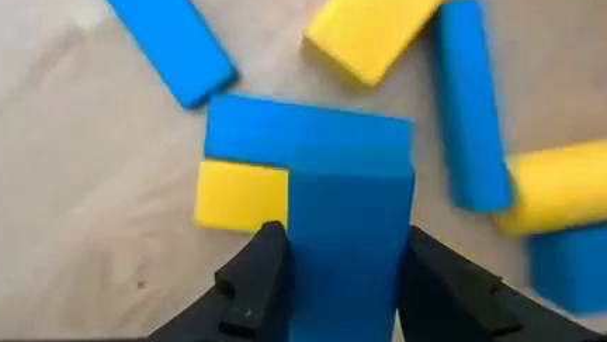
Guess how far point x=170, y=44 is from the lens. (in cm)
Around 16.4 cm.
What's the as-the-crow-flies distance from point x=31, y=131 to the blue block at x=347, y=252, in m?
Just about 0.150 m.
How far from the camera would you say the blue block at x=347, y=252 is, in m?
0.091 m from the camera.
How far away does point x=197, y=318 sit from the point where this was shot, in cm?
6.4 cm from the camera.
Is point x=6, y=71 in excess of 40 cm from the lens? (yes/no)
No
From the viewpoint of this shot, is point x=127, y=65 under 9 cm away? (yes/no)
No
